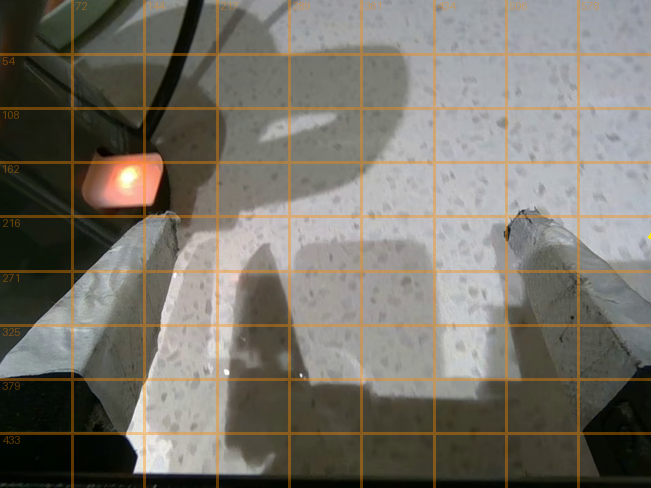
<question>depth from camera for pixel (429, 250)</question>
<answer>15.6 cm</answer>
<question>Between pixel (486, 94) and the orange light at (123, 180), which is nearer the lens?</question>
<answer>The orange light at (123, 180)</answer>
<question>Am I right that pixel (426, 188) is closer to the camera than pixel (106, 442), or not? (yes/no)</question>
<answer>No</answer>
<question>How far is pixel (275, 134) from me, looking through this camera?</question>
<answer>19.8 cm</answer>
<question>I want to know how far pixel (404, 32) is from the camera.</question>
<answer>20.9 cm</answer>
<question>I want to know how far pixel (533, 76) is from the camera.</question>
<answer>17.9 cm</answer>
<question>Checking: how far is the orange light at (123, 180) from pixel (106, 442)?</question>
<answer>9.3 cm</answer>
